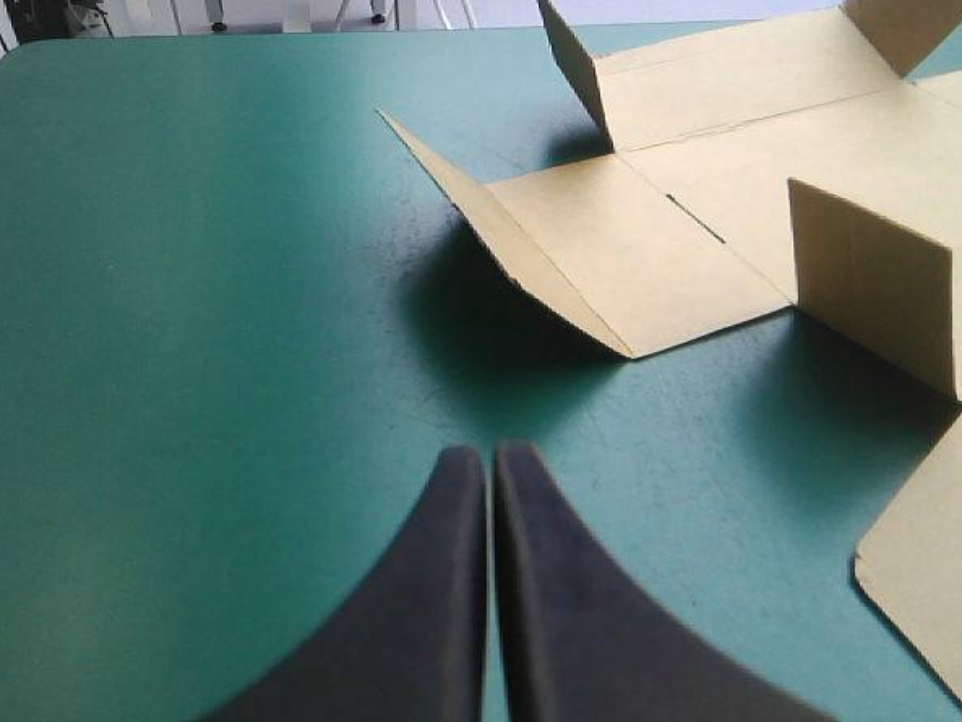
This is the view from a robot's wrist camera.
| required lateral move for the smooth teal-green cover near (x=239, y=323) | left |
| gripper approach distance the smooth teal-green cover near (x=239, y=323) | 29 centimetres |
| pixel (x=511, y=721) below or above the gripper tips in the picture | below |
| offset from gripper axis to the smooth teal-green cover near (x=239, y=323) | left 13 centimetres, down 9 centimetres |
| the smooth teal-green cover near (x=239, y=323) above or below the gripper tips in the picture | above |
